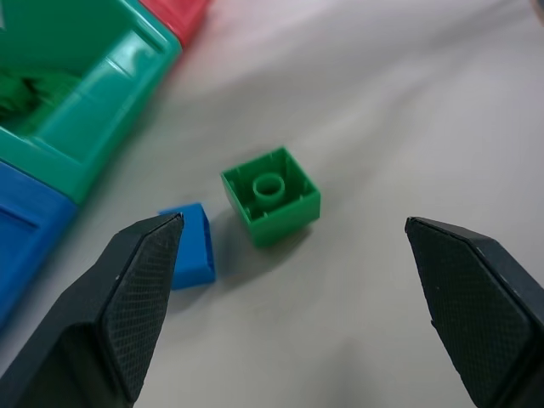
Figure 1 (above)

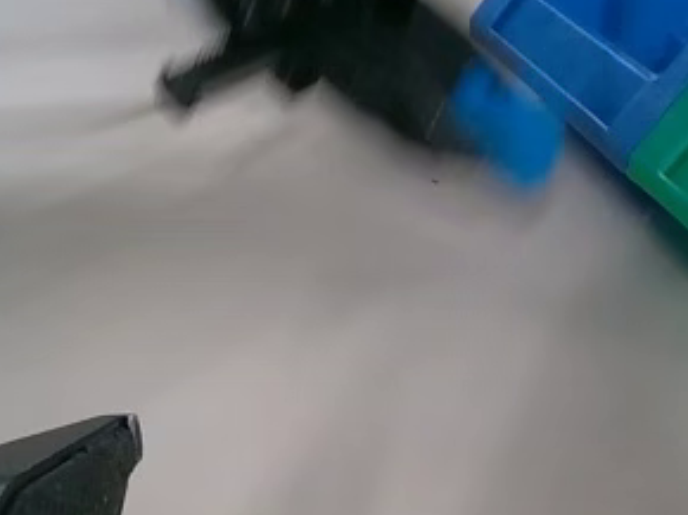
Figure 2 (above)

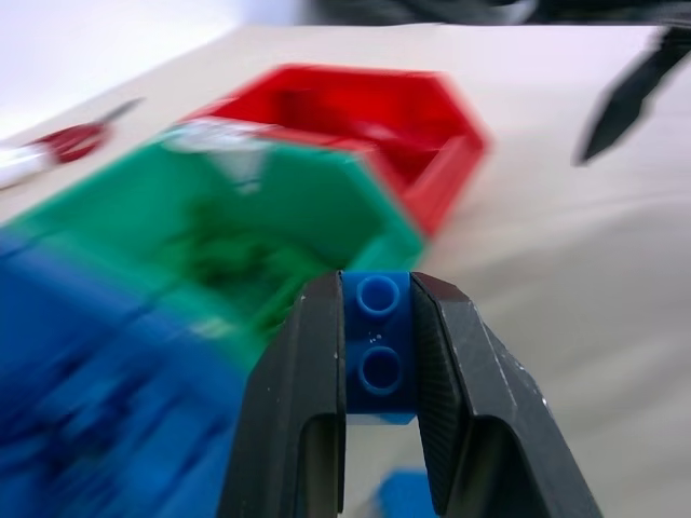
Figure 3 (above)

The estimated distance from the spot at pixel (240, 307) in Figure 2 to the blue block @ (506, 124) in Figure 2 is 9.6 cm.
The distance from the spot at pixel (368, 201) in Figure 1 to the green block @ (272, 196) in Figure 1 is 4.9 cm.
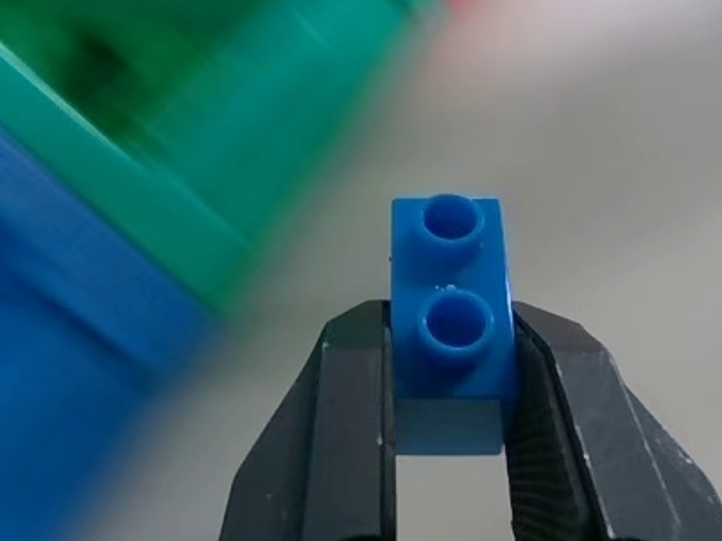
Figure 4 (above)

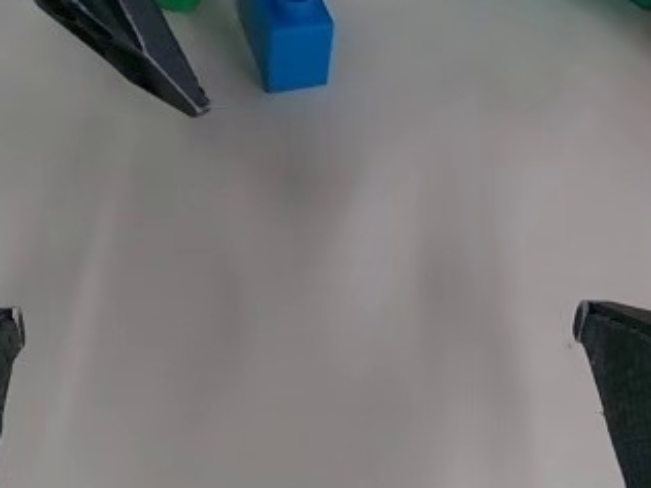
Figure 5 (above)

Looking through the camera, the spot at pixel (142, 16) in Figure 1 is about 20.8 cm away.
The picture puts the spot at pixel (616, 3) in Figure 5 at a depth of 23.0 cm.
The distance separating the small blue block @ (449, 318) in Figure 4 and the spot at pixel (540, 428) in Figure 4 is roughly 1.9 cm.
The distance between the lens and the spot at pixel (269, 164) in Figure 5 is 18.8 cm.
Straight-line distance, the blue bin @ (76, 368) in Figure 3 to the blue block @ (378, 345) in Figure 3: 19.2 cm.
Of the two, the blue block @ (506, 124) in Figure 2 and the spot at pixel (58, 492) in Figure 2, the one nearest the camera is the spot at pixel (58, 492) in Figure 2.
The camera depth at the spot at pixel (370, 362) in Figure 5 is 16.3 cm.
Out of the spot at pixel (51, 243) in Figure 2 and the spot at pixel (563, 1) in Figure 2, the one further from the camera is the spot at pixel (563, 1) in Figure 2.
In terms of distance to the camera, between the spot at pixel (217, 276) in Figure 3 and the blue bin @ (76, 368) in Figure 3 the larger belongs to the spot at pixel (217, 276) in Figure 3.
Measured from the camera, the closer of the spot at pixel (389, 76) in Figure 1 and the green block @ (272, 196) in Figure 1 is the green block @ (272, 196) in Figure 1.
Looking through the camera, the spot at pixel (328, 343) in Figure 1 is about 12.7 cm away.
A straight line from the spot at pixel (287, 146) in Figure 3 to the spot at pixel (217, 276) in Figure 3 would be 9.3 cm long.
